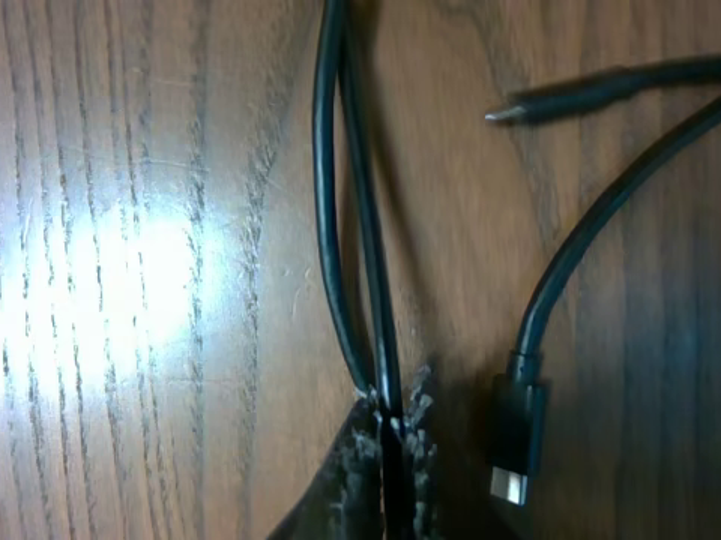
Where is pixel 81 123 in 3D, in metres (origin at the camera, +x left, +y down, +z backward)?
(0.066, -0.035, -0.118)

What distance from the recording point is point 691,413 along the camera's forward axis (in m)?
0.11

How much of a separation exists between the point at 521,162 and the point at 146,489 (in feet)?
0.39

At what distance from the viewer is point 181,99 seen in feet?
0.38

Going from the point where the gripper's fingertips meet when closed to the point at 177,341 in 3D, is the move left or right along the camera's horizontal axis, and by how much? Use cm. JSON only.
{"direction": "left", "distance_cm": 4.8}

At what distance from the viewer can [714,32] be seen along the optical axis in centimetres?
10.6

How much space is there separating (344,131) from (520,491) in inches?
3.70

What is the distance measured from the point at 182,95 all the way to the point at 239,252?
0.129 feet

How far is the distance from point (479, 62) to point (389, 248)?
48 mm

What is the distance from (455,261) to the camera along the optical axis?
0.372ft

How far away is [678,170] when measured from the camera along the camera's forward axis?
108 millimetres

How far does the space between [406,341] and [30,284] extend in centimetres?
9.2

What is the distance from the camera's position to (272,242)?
0.382 feet

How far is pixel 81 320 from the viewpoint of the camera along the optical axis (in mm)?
120

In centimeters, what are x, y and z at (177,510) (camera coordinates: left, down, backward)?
(4.5, 5.9, -12.1)

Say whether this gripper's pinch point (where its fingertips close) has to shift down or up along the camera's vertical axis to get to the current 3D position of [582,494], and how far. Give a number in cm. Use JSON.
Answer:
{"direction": "down", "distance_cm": 1.9}

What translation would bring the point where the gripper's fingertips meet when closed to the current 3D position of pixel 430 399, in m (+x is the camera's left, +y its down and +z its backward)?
(-0.012, -0.004, -0.020)

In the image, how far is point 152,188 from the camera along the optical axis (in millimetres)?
118

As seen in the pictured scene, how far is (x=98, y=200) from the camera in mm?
119

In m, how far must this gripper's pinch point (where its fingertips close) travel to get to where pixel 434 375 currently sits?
0.03

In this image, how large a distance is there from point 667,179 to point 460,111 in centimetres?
5.1

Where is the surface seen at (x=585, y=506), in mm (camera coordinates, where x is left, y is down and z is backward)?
(-54, 57, -114)
